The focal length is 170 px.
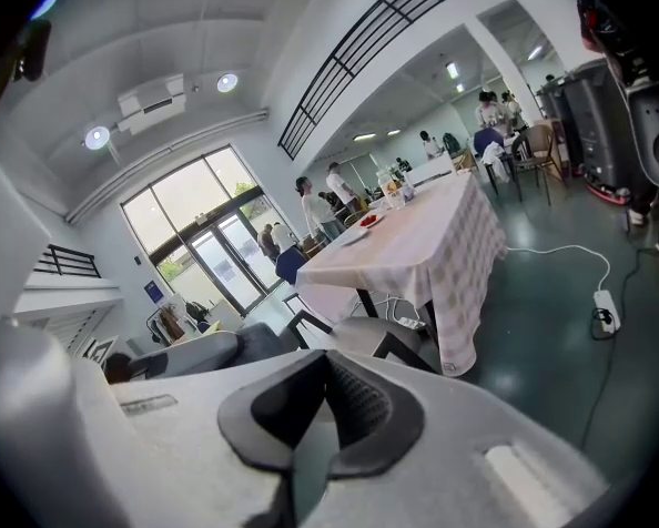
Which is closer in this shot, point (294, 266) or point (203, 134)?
point (294, 266)

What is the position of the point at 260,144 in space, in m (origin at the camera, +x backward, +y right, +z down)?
(-4.198, -2.074, -3.603)

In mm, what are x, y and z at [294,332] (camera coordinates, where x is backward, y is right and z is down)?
(-702, -154, 303)

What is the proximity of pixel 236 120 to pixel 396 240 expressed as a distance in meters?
5.611

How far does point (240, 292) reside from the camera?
3931mm

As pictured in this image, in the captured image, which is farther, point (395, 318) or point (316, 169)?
point (316, 169)

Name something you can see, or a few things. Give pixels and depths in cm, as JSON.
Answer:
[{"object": "table", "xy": [414, 241], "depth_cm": 37.1}, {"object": "red-filled plate", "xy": [368, 221], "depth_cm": 78.4}]

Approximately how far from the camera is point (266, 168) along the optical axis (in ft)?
14.086

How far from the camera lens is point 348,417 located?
76mm

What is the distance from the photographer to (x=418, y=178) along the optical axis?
1.007 metres

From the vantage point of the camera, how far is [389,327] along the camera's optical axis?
58.4cm

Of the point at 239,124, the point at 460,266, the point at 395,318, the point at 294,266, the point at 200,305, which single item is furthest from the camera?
the point at 239,124

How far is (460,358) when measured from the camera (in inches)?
13.13

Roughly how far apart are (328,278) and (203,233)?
4.392 m

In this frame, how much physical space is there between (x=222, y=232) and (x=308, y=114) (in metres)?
3.720

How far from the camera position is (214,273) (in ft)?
11.940

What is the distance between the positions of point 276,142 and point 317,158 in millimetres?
1480

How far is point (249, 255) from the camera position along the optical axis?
4132 millimetres
